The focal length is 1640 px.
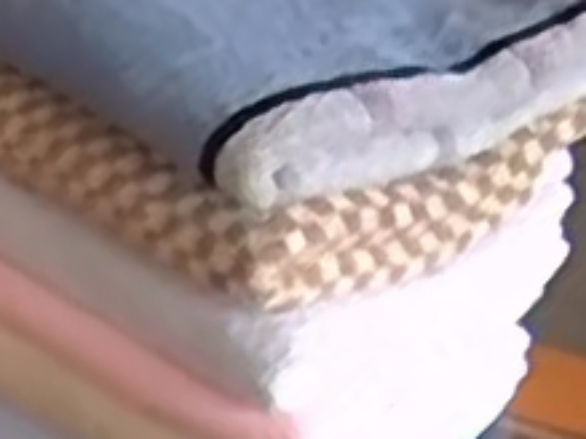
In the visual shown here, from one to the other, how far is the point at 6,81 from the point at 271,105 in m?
0.123

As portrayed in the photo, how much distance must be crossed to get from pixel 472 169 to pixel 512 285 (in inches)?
3.92

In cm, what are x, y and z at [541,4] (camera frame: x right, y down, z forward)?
(9.0, -7.8, 59.5)

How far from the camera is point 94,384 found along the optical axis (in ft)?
1.899

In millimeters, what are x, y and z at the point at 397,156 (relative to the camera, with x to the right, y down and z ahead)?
(35, -21, 548)

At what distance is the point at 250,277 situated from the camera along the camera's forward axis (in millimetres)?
515

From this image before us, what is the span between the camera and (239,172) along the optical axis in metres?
0.505

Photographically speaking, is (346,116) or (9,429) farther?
(9,429)

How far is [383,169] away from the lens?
545 mm

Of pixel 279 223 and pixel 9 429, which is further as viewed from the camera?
pixel 9 429

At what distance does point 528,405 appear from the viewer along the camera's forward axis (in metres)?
0.682

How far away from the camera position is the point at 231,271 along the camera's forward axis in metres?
0.518

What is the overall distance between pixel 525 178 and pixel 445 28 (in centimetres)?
6.4

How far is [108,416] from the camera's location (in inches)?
22.91

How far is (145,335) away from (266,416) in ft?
0.175

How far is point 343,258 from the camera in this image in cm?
54.5

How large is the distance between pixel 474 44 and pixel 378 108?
0.063 m

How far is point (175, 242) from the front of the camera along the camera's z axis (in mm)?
533

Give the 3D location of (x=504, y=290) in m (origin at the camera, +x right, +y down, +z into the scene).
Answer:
(0.087, 0.029, 0.674)

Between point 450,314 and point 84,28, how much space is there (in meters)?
0.219
